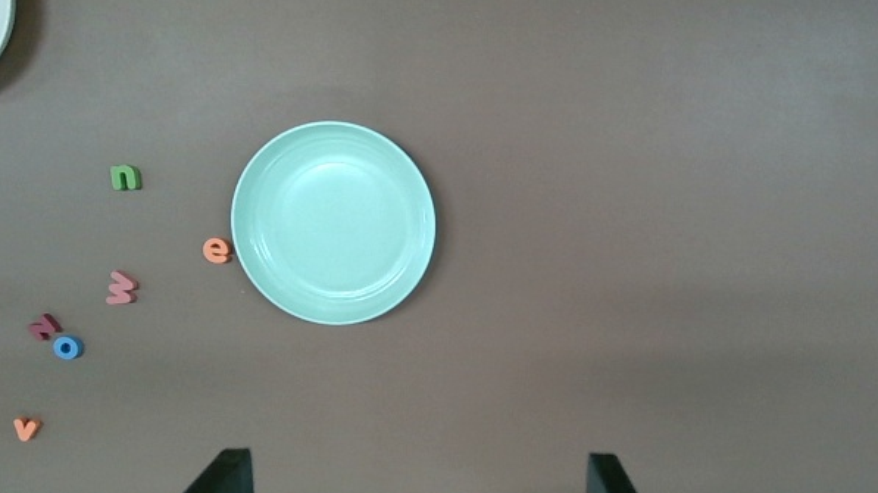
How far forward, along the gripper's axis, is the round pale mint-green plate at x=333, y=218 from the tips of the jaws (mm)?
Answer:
419 millimetres
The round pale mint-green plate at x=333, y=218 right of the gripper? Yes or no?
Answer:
No
